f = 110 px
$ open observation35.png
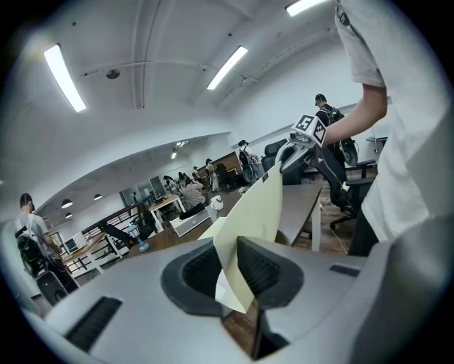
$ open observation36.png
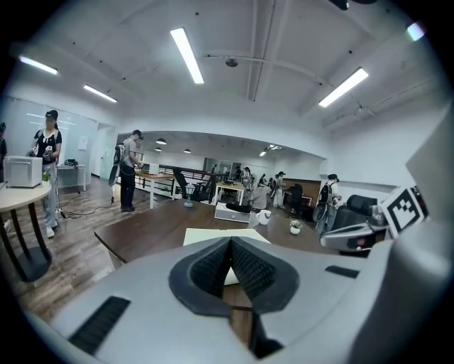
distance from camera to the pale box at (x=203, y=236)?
0.40m
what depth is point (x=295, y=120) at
2.63m
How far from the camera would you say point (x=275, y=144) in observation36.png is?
2.76m
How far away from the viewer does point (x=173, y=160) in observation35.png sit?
4.81m
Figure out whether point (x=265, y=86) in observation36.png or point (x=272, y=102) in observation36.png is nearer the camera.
point (x=265, y=86) in observation36.png
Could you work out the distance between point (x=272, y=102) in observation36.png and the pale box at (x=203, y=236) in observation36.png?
3.75m
